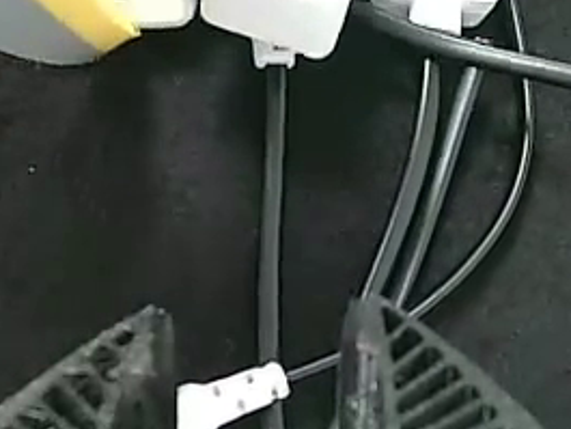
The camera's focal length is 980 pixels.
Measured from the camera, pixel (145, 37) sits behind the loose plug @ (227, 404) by 3.4 cm.
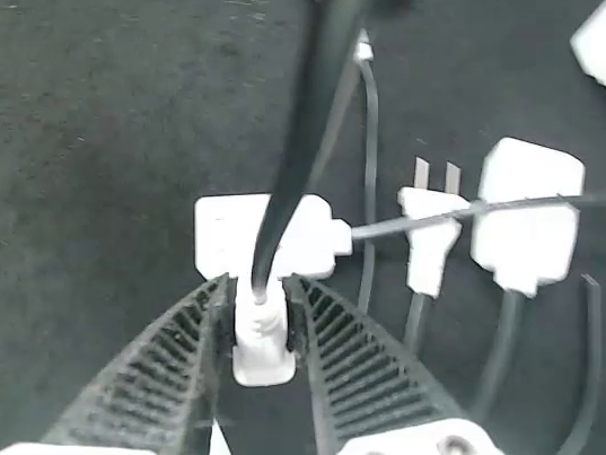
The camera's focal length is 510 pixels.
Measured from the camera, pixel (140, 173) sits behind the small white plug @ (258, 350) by 8.7 cm.
